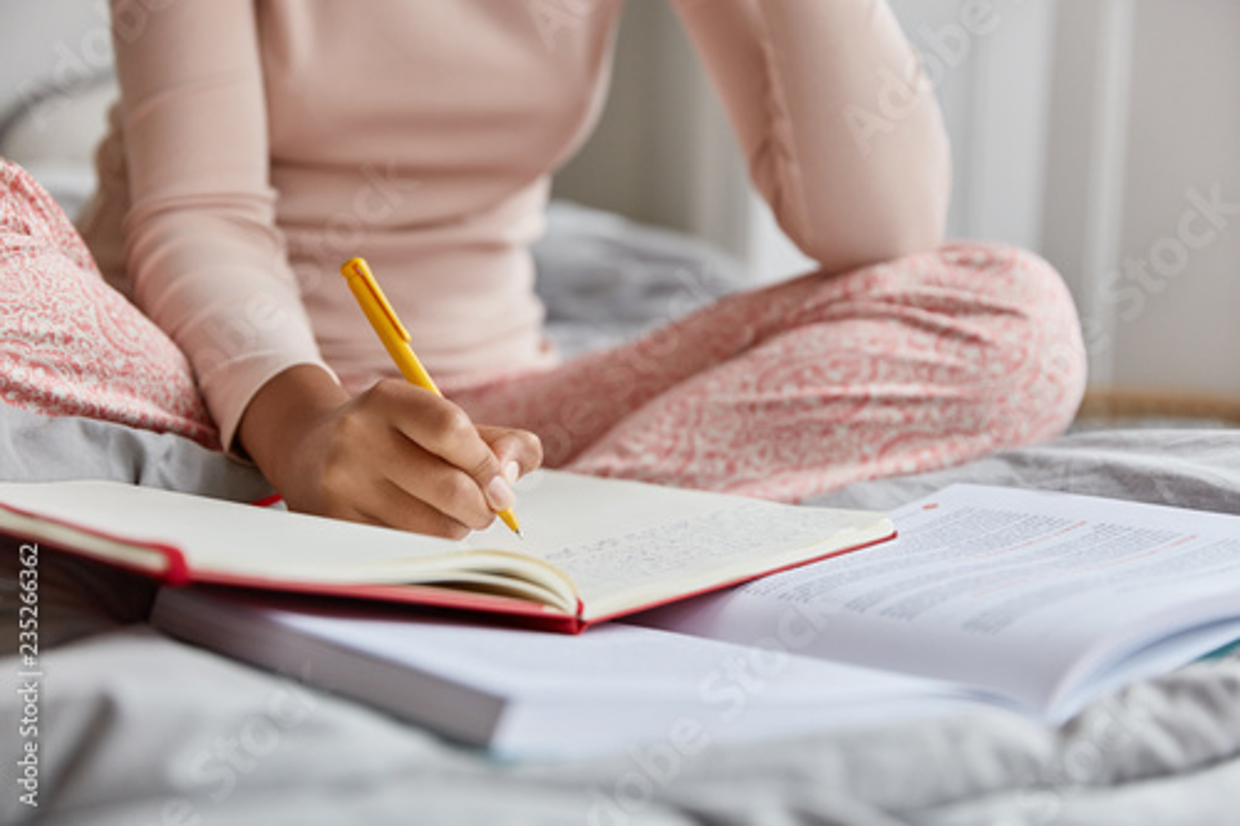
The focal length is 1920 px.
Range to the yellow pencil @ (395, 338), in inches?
31.6 in
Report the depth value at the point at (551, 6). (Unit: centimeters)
119.4 cm
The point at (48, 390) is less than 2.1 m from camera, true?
Yes
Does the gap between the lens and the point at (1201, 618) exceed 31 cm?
Yes
